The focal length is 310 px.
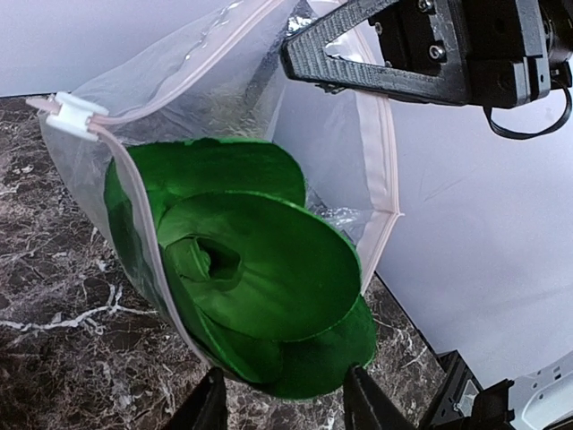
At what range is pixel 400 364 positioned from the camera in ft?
1.30

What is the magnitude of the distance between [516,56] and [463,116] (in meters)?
0.41

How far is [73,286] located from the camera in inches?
9.72

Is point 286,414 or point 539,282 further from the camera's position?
point 539,282

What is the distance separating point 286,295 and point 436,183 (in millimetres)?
449

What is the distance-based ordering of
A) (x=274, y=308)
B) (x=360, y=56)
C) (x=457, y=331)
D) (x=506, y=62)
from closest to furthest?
(x=506, y=62), (x=360, y=56), (x=274, y=308), (x=457, y=331)

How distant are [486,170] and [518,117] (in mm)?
104

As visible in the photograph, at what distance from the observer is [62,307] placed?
0.23 metres

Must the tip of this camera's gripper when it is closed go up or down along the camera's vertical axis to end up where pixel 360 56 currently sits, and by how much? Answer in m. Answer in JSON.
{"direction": "up", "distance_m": 0.121}

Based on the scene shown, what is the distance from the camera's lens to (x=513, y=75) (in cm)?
8.5

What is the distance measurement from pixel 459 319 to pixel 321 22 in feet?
1.85

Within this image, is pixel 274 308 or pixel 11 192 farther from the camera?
pixel 11 192

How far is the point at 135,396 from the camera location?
0.710 ft

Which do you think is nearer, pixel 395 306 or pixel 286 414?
pixel 286 414

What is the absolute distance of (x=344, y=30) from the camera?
0.337 ft

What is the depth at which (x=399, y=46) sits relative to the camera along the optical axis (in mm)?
120

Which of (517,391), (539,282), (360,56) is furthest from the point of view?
(539,282)

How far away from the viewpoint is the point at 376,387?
0.07 meters

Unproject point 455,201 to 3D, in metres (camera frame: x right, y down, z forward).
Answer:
(0.299, -0.025, 0.463)

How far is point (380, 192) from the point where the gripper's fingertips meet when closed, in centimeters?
10.0

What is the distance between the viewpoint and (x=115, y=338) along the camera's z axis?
24.1 cm

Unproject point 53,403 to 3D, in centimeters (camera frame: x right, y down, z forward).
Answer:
(-18.5, 15.4, 17.1)

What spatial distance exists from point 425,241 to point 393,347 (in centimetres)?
20.3

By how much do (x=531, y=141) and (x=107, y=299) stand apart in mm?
596

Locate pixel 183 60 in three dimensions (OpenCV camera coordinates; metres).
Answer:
(-0.028, -0.045, 0.079)

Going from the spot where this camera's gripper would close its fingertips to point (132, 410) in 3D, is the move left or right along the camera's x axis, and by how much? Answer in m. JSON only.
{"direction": "left", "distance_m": 0.128}

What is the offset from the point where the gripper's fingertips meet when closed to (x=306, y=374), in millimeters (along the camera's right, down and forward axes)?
(9, 11, 22)
